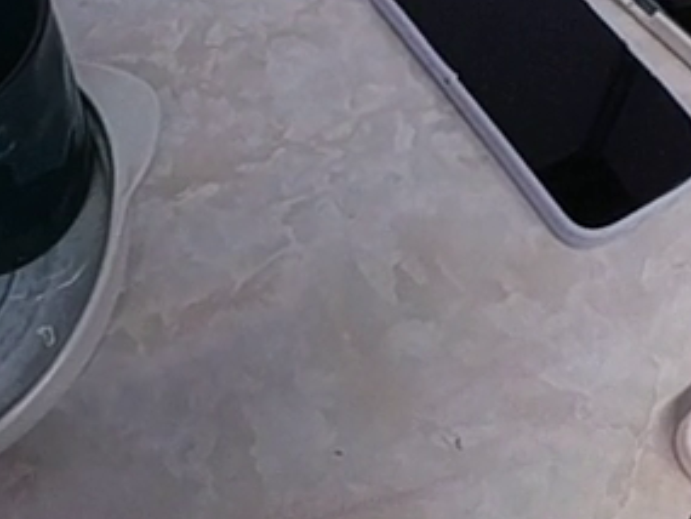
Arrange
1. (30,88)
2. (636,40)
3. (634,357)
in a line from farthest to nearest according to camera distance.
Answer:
(636,40)
(634,357)
(30,88)

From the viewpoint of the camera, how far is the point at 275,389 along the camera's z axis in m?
0.273

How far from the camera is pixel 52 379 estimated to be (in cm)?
24.7

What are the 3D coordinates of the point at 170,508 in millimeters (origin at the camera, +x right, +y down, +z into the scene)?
(-53, 77, 254)

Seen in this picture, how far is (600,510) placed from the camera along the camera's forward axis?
9.98 inches

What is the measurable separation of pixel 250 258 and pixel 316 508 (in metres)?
0.089

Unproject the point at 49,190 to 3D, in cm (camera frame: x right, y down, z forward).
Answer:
(-9.4, -2.1, 26.1)

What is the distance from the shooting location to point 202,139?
31.7 cm

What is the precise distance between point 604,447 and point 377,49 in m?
0.178

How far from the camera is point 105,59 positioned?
335 millimetres

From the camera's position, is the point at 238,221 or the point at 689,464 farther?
the point at 238,221

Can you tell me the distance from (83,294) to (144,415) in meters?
0.045

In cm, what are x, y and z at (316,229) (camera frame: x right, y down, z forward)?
(-1.0, -1.1, 29.9)

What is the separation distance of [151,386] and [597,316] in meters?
0.150

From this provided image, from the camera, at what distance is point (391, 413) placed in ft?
0.882

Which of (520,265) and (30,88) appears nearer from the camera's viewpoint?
(30,88)

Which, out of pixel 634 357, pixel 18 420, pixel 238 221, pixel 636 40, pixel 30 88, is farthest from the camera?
pixel 636 40

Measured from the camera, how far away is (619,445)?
0.263m

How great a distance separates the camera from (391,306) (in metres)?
0.286

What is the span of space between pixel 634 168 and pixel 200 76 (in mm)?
171

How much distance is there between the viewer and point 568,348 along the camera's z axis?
0.914 ft

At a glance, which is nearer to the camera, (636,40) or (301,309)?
(301,309)

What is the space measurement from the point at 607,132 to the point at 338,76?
10.6 cm
